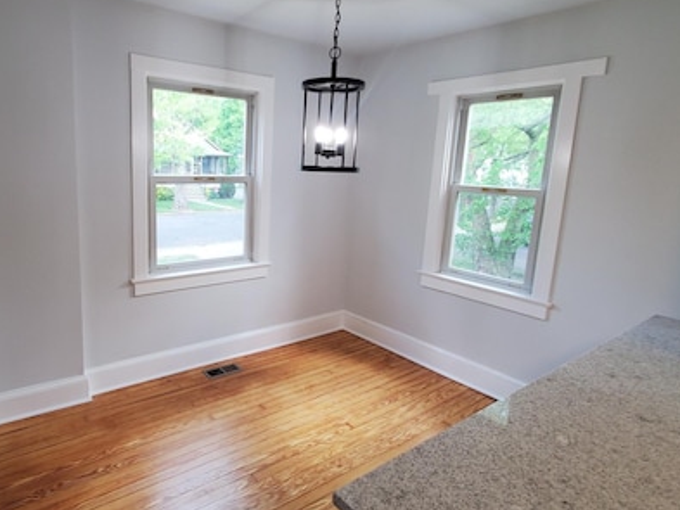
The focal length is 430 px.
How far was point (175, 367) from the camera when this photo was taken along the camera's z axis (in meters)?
3.06

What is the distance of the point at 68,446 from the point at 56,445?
0.24 ft

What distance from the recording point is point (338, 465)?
2.36 meters

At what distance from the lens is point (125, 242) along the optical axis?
2637 millimetres

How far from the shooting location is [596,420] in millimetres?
1378

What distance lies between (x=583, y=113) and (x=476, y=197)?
84 cm

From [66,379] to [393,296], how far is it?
257cm

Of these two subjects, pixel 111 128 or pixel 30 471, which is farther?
pixel 111 128

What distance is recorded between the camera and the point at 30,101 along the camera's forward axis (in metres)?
2.05

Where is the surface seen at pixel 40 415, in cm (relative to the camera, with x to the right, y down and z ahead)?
(-182, 98, 236)

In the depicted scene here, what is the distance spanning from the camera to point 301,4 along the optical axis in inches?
101

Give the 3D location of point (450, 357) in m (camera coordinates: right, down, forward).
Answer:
(0.77, 0.75, 3.49)

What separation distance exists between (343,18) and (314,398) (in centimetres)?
255

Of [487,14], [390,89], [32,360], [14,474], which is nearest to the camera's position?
[14,474]

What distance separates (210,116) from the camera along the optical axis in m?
3.01

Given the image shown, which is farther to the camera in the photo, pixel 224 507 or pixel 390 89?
pixel 390 89

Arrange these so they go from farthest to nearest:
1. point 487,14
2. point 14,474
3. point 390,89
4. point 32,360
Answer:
point 390,89, point 487,14, point 32,360, point 14,474

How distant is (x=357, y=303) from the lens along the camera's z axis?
4.16 meters

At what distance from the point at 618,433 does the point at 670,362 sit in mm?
733

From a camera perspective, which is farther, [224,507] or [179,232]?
[179,232]

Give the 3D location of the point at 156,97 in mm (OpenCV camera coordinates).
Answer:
(-1247, -1067, 2689)

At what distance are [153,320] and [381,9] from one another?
8.31 feet

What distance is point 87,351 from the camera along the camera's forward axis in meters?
2.59
